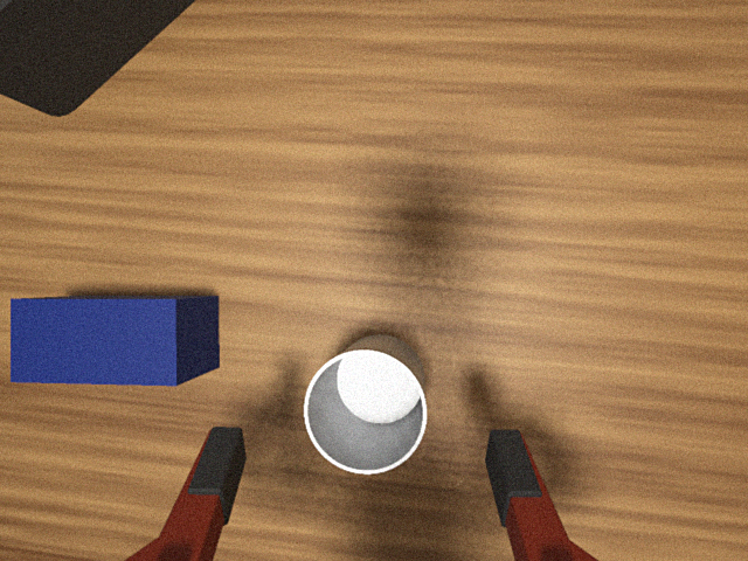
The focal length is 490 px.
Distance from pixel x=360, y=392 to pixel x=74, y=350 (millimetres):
114
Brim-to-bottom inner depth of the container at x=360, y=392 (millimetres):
50
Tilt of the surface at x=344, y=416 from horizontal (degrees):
89
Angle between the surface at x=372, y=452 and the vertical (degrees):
1
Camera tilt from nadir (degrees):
6
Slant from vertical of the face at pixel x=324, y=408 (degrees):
1
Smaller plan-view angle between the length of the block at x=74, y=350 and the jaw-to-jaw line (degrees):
1
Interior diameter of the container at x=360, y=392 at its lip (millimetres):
38
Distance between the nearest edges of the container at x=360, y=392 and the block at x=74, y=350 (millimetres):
53
